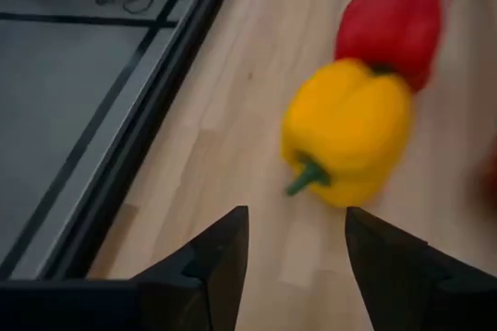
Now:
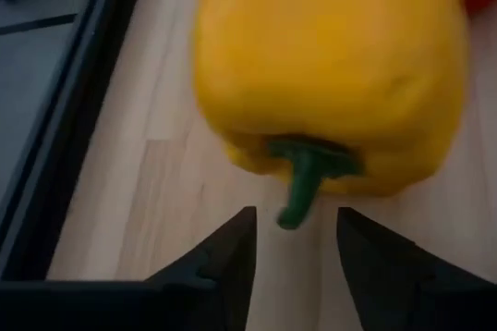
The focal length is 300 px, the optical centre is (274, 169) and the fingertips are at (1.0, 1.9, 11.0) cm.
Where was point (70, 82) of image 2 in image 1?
[162, 83]
